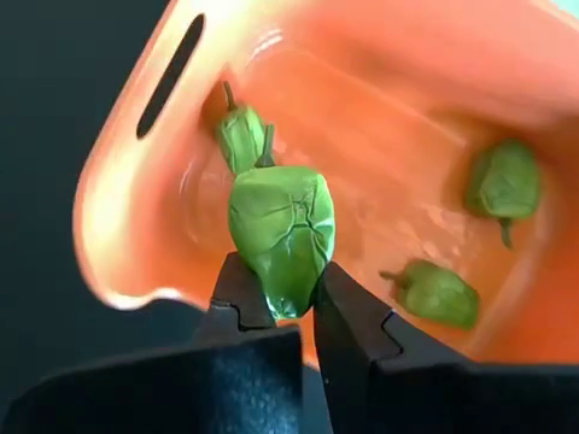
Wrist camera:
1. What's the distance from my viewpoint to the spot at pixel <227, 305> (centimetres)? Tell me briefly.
The depth of the spot at pixel <227, 305> is 7.3 cm.
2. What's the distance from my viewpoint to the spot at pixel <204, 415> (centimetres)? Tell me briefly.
The depth of the spot at pixel <204, 415> is 4.2 cm.
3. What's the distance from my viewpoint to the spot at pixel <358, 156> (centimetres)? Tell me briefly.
The depth of the spot at pixel <358, 156> is 21.0 cm.
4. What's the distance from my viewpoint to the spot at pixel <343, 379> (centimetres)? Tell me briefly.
The depth of the spot at pixel <343, 379> is 7.6 cm.
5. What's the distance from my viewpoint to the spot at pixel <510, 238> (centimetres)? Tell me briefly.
The depth of the spot at pixel <510, 238> is 21.3 cm.
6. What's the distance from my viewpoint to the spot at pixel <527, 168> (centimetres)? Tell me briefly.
The depth of the spot at pixel <527, 168> is 20.4 cm.
